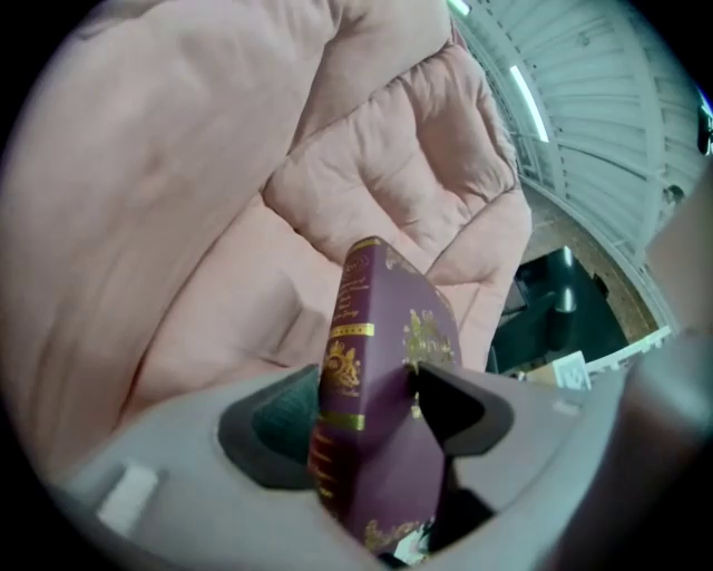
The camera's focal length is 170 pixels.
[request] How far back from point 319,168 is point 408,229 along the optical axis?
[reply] Around 13.0 cm
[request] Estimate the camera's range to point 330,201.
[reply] Around 22.9 cm
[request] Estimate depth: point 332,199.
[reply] Around 23.0 cm
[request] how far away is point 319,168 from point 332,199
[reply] Around 4.6 cm
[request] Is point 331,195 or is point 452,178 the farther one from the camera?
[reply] Point 452,178
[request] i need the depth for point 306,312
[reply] Around 22.2 cm
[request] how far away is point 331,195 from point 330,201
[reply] Around 0.8 cm
